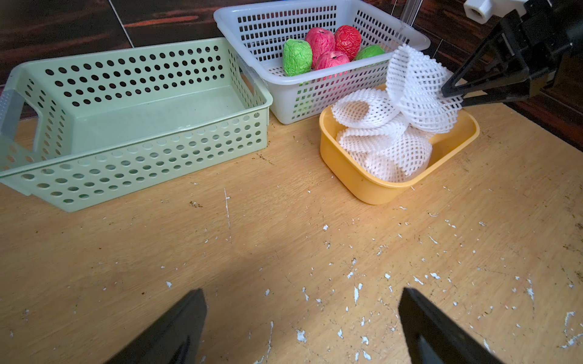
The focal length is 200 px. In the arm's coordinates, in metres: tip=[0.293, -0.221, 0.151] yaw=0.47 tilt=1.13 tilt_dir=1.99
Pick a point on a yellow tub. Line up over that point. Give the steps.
Yellow tub: at (375, 191)
Spot straight below the gripper: (285, 329)
Error right in the image ≈ 0.109 m
Error up in the image ≈ 0.134 m
Image right, in the arm's axes = (cos(yaw), sin(yaw)) = (cos(0.47), sin(0.47)) = (0.892, 0.453)
Image up, in the arm's axes = (-sin(yaw), cos(yaw)) = (-0.453, 0.892)
Move = error right × image right + error up × image up = 0.109 × (0.892, 0.453) + 0.134 × (-0.453, 0.892) = (0.037, 0.169) m
Goal = tip + move = (0.293, -0.221) + (0.037, 0.169) = (0.330, -0.052) m
Length of the move = √(0.037² + 0.169²) = 0.173 m
Lined up already (within 0.02 m)? 0.173 ≥ 0.02, so no
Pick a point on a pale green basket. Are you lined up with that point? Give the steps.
Pale green basket: at (146, 114)
Spot straight below the gripper: (285, 329)
Error right in the image ≈ -0.252 m
Error up in the image ≈ 0.288 m
Image right, in the arm's axes = (cos(yaw), sin(yaw)) = (cos(0.47), sin(0.47)) = (0.892, 0.453)
Image up, in the arm's axes = (-sin(yaw), cos(yaw)) = (-0.453, 0.892)
Move = error right × image right + error up × image up = -0.252 × (0.892, 0.453) + 0.288 × (-0.453, 0.892) = (-0.355, 0.143) m
Goal = tip + move = (0.293, -0.221) + (-0.355, 0.143) = (-0.062, -0.078) m
Length of the move = √((-0.355)² + 0.143²) = 0.383 m
Lined up (within 0.02 m)? 0.383 ≥ 0.02, so no
